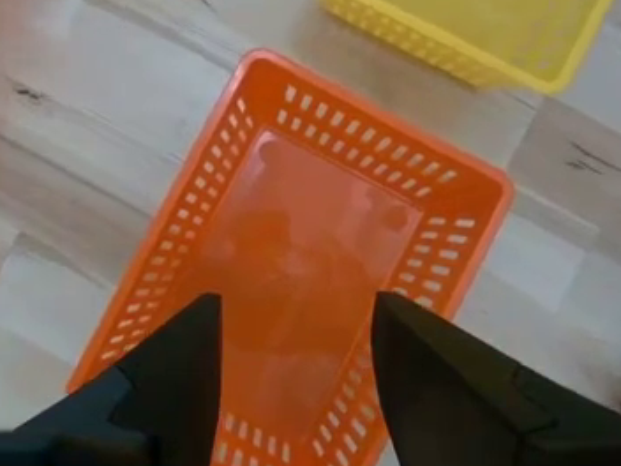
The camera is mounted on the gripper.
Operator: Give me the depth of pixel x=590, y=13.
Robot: about 22.4 centimeters
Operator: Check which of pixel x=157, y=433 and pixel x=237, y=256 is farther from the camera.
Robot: pixel x=237, y=256
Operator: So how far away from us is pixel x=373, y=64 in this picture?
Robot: about 27.7 centimeters
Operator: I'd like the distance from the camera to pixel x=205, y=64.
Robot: about 26.8 centimeters
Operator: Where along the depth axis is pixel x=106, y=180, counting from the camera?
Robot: about 26.2 centimeters
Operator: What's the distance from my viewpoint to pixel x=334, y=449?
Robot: about 24.9 centimeters
